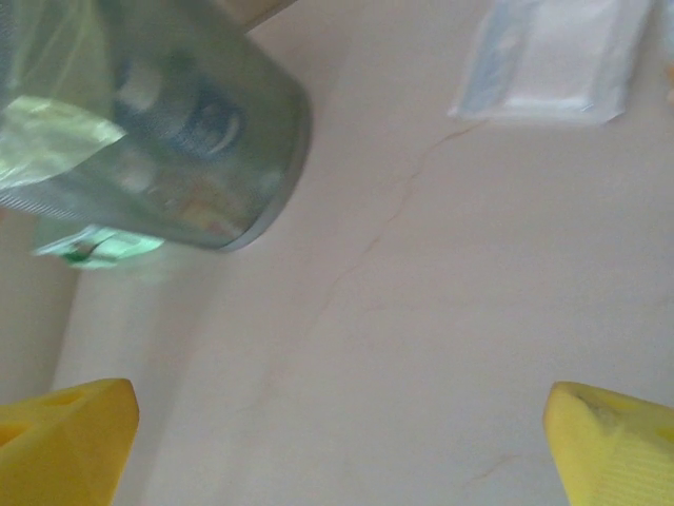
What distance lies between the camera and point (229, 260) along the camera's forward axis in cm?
43.2

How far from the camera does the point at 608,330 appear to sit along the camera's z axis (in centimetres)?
21.0

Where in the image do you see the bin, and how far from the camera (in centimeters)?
(211, 137), 31.8 centimeters

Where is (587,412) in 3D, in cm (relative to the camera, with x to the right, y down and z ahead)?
(4.9, 3.1, 7.9)

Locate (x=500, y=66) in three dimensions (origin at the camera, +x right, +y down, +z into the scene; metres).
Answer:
(0.115, -0.129, 0.284)

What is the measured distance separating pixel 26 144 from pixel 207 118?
11.8cm

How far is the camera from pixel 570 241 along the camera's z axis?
0.761 ft

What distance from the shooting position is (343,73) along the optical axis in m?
0.393

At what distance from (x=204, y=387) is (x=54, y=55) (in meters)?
0.300

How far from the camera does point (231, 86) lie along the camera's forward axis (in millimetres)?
329

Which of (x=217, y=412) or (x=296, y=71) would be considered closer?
(x=217, y=412)

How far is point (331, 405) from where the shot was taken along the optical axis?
306mm

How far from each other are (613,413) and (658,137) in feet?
0.683

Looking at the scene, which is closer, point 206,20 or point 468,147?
point 468,147

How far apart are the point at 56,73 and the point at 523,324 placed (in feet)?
0.981

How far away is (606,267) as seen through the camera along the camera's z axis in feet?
0.714

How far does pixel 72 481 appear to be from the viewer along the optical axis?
0.243ft

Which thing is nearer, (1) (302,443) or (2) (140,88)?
(2) (140,88)
